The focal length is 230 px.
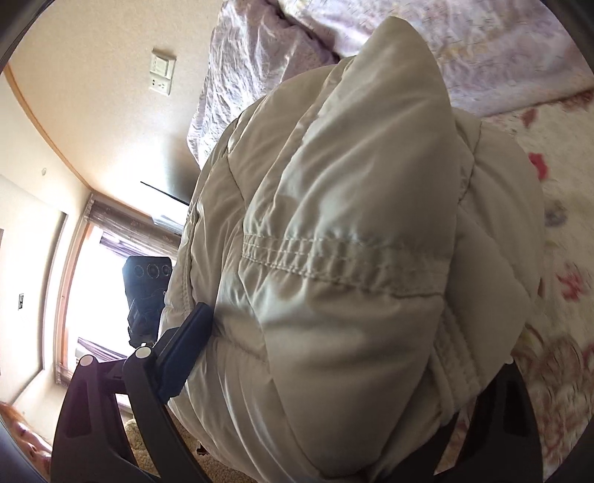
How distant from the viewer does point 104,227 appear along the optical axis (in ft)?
8.715

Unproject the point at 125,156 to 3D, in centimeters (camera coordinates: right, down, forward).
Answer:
(-107.3, -52.8, 106.0)

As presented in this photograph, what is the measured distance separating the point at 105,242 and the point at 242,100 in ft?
15.329

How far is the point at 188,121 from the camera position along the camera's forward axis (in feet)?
2.119

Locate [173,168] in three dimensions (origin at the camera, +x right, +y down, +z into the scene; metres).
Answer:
(-0.655, -0.387, 1.045)

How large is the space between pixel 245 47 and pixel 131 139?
97.7cm

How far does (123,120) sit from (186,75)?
538mm

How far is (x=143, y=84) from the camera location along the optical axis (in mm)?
479

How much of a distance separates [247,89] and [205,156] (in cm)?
33.1

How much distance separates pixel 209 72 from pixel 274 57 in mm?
229

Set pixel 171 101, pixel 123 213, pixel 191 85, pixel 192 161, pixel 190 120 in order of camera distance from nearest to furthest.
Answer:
pixel 191 85 → pixel 171 101 → pixel 190 120 → pixel 192 161 → pixel 123 213

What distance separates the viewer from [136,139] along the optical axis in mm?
837

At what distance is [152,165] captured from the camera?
3.559ft

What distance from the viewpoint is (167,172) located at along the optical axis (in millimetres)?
1115

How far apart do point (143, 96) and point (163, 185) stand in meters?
0.655

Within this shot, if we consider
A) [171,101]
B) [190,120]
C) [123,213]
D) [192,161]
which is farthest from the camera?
[123,213]

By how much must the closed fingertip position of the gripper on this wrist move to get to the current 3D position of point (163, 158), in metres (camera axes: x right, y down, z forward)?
(-0.678, -0.454, 0.840)

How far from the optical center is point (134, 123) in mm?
705

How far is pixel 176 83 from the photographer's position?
0.474 metres

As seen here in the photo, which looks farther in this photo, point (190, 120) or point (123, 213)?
point (123, 213)

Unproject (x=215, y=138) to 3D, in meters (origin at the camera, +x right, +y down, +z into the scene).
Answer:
(-0.197, -0.248, 0.489)

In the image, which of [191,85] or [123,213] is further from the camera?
[123,213]

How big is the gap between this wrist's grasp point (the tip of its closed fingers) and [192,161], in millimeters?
995

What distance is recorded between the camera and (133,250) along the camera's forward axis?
3078 mm

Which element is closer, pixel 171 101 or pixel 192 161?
pixel 171 101
